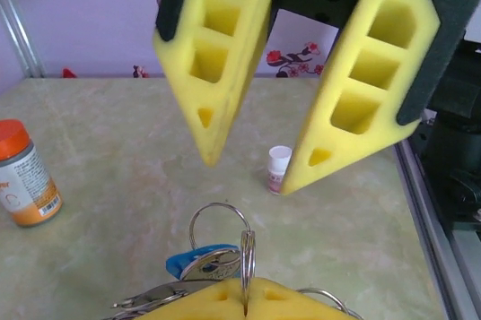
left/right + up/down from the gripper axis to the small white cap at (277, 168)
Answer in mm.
right by 33 millimeters and down by 117 millimeters
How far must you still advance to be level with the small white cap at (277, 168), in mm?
approx. 264 millimeters
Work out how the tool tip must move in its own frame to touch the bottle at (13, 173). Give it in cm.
left by 23.1 centimeters, down by 10.3 centimeters and forward by 22.3 centimeters
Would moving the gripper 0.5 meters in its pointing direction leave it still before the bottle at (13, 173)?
no
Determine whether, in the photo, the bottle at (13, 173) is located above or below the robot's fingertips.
above
